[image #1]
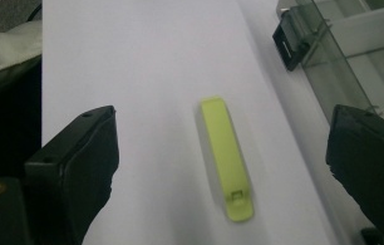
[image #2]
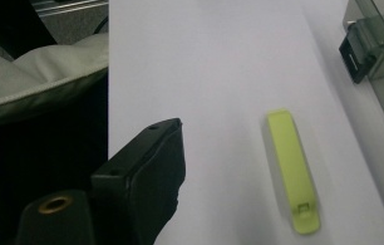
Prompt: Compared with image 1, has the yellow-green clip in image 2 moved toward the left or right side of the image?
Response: right

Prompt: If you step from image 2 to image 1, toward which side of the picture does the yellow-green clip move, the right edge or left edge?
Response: left edge

